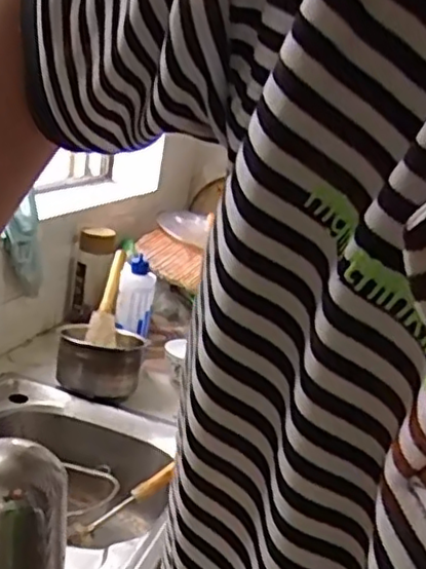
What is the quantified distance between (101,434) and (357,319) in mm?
862

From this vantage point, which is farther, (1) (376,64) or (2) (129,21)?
(2) (129,21)

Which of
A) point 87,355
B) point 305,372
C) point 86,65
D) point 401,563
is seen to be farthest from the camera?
point 87,355

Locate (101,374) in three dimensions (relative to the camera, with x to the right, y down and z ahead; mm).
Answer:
(-173, 140, 1014)

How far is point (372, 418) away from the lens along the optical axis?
0.745 feet

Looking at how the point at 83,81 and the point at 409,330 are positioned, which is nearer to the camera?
the point at 409,330

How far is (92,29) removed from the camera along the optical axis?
32.4cm

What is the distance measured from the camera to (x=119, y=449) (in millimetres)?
1020

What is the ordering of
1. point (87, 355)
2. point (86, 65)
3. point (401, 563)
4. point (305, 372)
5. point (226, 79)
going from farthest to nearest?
point (87, 355) > point (86, 65) > point (226, 79) > point (305, 372) > point (401, 563)

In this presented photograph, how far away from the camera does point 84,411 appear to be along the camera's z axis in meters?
1.028

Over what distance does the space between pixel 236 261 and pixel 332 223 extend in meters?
0.036

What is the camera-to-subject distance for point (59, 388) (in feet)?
3.482

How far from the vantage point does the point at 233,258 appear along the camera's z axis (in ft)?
0.814

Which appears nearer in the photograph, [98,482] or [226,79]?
[226,79]

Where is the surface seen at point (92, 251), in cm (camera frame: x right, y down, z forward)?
(-24.6, -6.7, 135.8)

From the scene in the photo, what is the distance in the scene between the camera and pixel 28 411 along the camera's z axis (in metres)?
1.017

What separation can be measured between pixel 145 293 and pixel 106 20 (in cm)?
86.0

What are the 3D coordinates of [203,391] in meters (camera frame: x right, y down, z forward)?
(-0.004, 0.044, 0.270)

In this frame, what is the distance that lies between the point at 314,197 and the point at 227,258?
3.7 cm

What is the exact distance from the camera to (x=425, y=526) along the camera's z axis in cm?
20.6

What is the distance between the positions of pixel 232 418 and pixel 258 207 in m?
0.084

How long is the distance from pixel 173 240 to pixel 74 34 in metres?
1.277

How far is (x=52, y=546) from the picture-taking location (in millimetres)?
298
